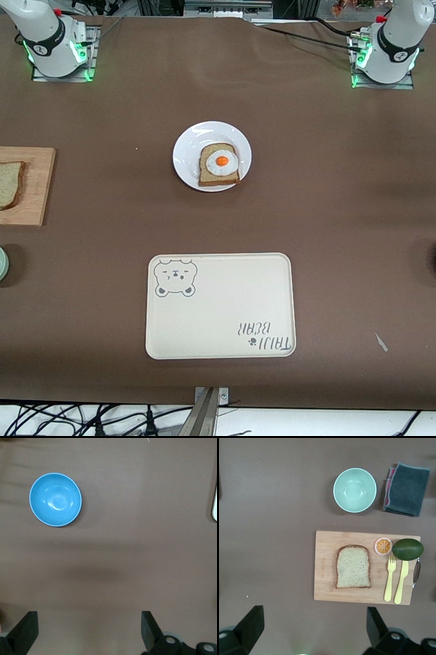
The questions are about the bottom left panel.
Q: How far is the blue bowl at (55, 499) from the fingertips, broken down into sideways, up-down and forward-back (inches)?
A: 4.7 to the left / 6.7 up / 13.6 forward
